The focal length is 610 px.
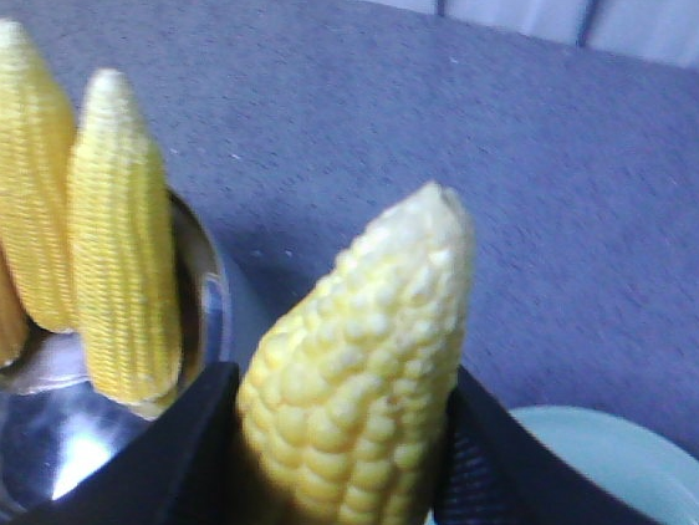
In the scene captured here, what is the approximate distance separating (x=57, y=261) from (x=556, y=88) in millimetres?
388

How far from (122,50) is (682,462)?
0.538 m

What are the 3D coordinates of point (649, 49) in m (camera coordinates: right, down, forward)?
(0.239, -0.170, 0.499)

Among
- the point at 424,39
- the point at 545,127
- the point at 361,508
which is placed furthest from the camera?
the point at 424,39

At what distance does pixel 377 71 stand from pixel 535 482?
0.483 metres

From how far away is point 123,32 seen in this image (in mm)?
575

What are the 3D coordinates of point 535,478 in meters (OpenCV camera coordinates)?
(0.024, 0.028, 0.081)

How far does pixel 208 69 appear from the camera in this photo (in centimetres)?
54.3

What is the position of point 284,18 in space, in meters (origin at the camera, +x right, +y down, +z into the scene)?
(-0.060, -0.225, 0.565)

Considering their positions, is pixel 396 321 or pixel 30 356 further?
pixel 30 356

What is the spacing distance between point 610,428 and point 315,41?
390 millimetres

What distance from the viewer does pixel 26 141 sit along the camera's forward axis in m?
0.269

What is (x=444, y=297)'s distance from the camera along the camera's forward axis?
0.298 ft

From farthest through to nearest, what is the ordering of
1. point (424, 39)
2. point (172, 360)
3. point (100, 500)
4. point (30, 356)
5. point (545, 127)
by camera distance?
point (424, 39), point (545, 127), point (30, 356), point (172, 360), point (100, 500)

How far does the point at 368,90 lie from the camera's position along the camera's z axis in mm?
513

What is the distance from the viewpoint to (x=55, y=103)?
271 mm

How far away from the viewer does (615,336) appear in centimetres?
39.8

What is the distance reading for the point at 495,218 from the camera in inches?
17.57

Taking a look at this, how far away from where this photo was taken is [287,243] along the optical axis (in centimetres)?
45.3

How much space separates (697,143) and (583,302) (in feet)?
0.524

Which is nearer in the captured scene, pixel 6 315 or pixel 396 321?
pixel 396 321

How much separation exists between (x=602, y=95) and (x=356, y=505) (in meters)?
0.472

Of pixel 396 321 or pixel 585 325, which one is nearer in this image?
pixel 396 321
